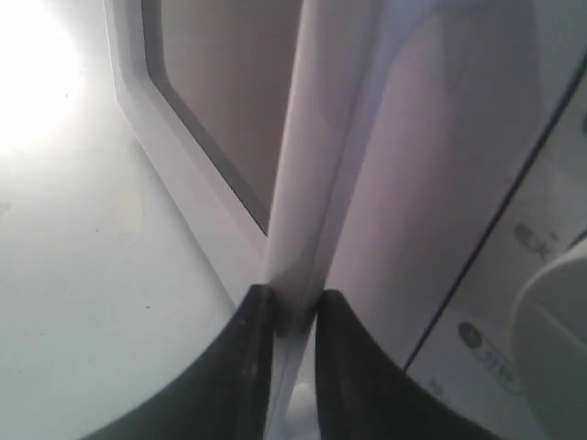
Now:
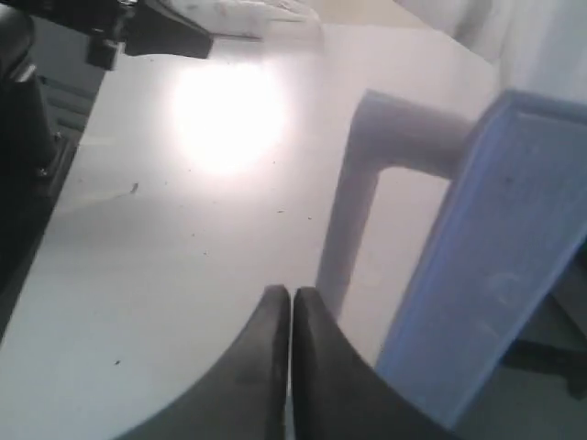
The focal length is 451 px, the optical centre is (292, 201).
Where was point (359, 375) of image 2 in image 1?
on the gripper
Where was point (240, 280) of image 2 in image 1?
out of view
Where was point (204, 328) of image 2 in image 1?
out of view
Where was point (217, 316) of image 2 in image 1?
out of view
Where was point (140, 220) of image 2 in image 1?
out of view
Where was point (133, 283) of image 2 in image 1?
out of view
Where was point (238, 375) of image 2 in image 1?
on the gripper
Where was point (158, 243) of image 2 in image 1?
out of view
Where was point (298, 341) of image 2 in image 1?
on the gripper
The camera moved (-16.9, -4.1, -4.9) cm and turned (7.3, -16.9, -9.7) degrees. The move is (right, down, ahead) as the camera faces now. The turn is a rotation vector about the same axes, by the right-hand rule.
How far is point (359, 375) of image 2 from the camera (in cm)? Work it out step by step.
Same point in image 1: it moves with the camera, so can't triangulate
Estimated depth ≈ 7.7 cm
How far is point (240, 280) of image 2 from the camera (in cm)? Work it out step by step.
Same point in image 1: out of view, so can't triangulate
Estimated depth ≈ 37.6 cm
